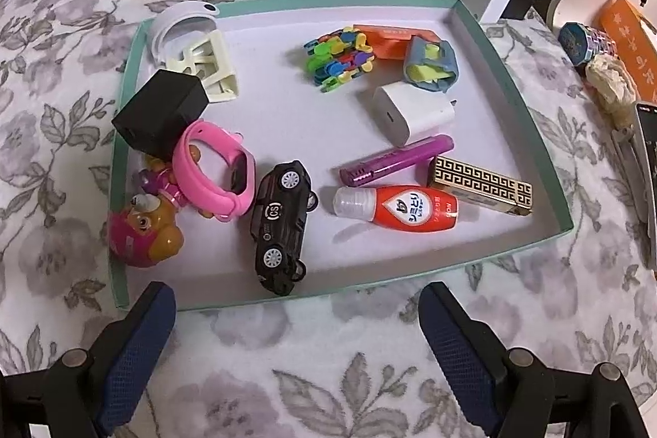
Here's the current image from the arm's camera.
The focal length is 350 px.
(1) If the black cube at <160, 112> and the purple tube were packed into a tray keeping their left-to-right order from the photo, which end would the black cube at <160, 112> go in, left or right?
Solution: left
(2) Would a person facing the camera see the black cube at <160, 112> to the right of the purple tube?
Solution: yes
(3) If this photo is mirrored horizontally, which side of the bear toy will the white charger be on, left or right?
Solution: left
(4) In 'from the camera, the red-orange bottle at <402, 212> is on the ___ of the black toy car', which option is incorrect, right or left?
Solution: left
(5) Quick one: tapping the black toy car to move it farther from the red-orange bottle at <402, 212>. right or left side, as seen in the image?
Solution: right
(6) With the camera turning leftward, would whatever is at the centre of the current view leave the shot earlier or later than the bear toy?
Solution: earlier
